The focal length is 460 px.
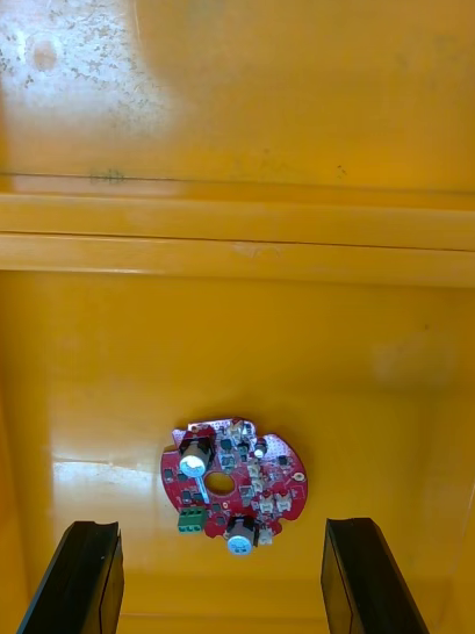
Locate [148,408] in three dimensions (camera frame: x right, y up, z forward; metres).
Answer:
(-0.054, -0.056, 0.277)

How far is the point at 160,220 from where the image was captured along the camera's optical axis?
0.581ft

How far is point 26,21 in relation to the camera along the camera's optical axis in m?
0.211

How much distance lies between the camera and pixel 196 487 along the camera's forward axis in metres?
0.287

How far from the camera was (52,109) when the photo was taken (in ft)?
0.732

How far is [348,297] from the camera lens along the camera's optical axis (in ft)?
0.836

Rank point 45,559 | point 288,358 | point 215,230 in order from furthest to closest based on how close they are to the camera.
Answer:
point 45,559 → point 288,358 → point 215,230

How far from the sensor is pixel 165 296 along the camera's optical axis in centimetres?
25.4

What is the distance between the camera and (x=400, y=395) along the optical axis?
0.275m

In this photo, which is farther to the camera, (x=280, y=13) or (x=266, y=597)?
(x=266, y=597)

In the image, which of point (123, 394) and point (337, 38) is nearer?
point (337, 38)

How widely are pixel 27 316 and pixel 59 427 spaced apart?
7.4 centimetres

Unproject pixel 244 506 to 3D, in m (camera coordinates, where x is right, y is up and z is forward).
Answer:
(0.004, -0.120, 0.286)

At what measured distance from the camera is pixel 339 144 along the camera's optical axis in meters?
0.229

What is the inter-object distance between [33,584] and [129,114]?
1.066 feet

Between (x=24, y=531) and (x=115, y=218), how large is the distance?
0.813ft

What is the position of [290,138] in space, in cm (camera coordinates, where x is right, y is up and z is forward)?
(2.7, 8.9, 22.8)

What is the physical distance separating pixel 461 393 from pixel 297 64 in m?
0.205

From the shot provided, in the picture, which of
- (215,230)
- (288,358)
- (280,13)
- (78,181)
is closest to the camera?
(215,230)

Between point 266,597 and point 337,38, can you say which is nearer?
point 337,38

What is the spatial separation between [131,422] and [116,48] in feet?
0.667

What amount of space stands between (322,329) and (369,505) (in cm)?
13.0

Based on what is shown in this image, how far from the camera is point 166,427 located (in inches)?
11.06
